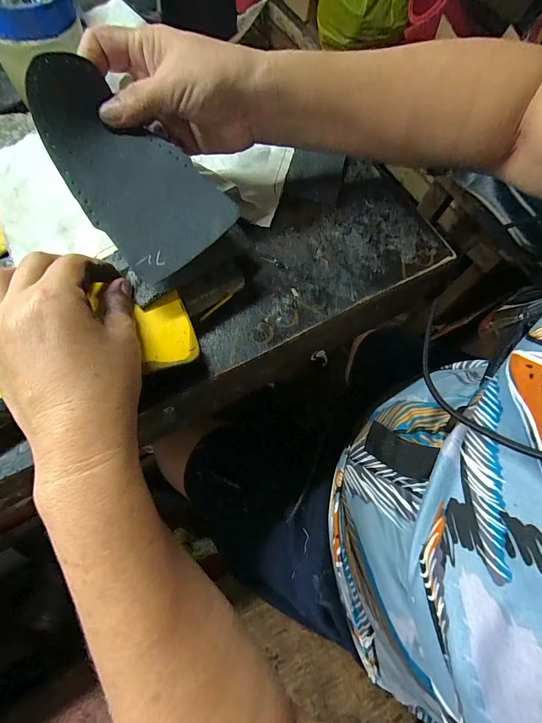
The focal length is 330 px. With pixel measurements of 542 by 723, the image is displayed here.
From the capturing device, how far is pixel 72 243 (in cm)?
25.1

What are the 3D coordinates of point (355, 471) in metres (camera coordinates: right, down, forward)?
(0.083, 0.108, 0.323)

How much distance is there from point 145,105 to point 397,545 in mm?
378

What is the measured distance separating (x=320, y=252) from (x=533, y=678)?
0.918 ft

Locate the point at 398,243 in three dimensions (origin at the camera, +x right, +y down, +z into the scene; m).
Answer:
(0.117, -0.109, 0.302)

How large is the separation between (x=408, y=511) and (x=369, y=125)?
307 millimetres

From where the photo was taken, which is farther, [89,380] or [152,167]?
[152,167]

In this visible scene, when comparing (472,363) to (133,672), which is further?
(472,363)

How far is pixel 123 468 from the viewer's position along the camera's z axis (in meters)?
0.17

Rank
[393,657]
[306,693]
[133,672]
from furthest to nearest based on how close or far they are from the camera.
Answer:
[306,693] > [393,657] > [133,672]

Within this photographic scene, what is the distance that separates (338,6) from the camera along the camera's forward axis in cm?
72.8

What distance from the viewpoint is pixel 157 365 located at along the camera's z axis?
22.0cm

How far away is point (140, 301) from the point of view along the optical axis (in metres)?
0.23

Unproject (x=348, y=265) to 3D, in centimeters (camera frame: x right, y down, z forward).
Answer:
(6.8, -8.4, 28.7)

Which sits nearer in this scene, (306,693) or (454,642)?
(454,642)

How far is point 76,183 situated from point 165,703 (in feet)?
0.95

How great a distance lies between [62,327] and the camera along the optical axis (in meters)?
0.16

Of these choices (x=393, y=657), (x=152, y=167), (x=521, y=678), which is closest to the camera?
(x=521, y=678)

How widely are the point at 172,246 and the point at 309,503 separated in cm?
29.6

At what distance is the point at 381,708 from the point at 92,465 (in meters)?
0.46

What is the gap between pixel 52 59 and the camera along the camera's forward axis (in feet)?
0.66

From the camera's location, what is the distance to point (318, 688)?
1.250ft

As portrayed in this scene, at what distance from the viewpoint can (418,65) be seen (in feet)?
0.78
